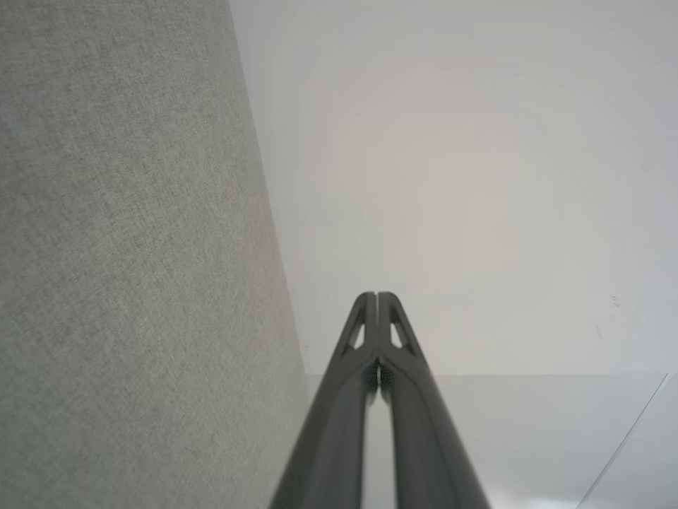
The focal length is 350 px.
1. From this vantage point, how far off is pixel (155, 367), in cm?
about 19.0 cm
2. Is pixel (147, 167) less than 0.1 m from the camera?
no
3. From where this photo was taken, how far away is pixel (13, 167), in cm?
about 12.1 cm
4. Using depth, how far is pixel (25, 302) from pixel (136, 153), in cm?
about 8.4 cm
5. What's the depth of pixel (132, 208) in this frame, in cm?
about 17.3 cm
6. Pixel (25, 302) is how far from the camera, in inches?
about 5.0 in
